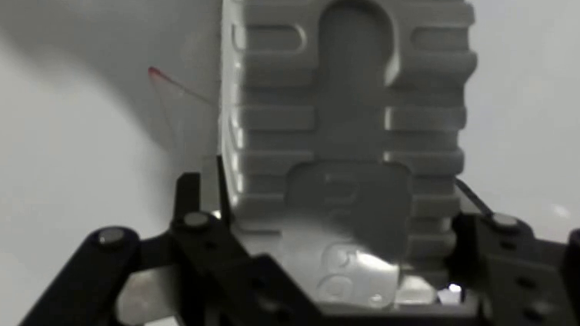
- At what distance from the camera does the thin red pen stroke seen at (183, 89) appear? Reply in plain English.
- Estimated at 15.9 cm.
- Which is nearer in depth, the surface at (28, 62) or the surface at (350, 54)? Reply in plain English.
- the surface at (350, 54)
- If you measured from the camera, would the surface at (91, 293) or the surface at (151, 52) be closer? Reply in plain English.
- The surface at (91, 293) is nearer.
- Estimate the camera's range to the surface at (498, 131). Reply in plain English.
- Its depth is about 18.2 cm.
